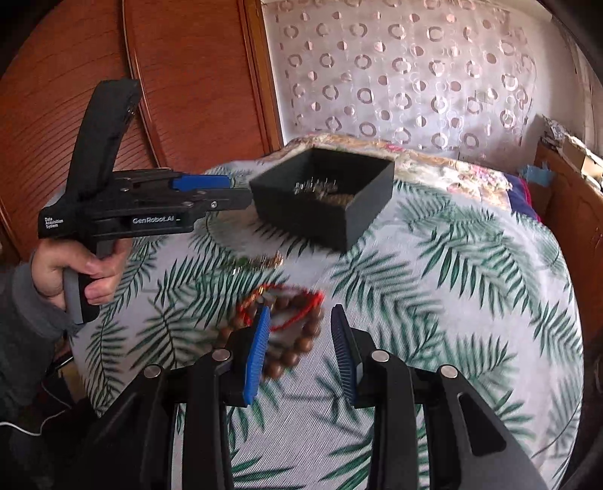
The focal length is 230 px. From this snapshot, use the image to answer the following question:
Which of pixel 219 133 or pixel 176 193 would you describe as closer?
pixel 176 193

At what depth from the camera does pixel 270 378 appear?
0.147m

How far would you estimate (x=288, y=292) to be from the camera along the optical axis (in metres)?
0.204

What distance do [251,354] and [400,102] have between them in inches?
83.67

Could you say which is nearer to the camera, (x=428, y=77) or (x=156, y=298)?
(x=156, y=298)

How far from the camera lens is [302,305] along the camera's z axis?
17.8cm

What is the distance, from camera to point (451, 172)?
0.965m

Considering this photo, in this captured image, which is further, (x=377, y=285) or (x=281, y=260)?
(x=281, y=260)

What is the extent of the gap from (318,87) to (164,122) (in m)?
1.606

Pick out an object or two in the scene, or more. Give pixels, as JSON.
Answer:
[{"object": "thinner gold-and-green chain", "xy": [260, 261]}, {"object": "wooden bead bracelet", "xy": [300, 342]}]

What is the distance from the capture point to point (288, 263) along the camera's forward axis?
0.231 meters

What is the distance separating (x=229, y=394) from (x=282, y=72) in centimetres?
249.9

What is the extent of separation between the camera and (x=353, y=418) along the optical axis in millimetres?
120

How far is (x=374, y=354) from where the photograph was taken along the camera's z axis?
0.077m

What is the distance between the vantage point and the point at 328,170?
0.319 meters

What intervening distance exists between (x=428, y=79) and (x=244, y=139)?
60.28 inches

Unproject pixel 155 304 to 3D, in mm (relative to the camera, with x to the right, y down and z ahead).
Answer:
(-158, 54, 213)

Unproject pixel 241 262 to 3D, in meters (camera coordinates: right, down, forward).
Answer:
(-0.063, 0.008, 0.242)
